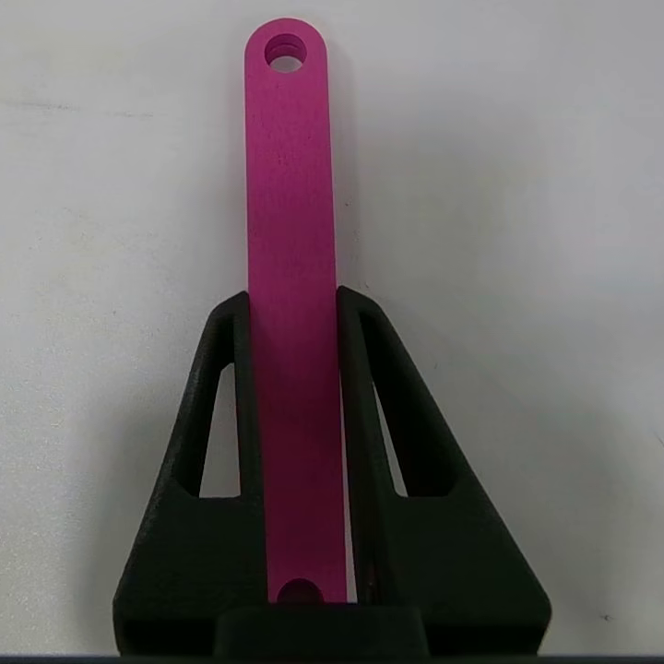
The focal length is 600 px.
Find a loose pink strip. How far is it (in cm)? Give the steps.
Pixel: (292, 278)
Edges: (250, 312), (335, 309)
Span in pixels = √((335 − 250)² + (312 − 309)²) = 85 px
Actual span ≈ 1.7 cm
Depth = focal length × actual span / span in pixels = 600 × 1.7 / 85 = 12.0 cm
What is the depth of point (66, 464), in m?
0.122
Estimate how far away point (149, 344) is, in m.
0.124
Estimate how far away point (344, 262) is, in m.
0.125
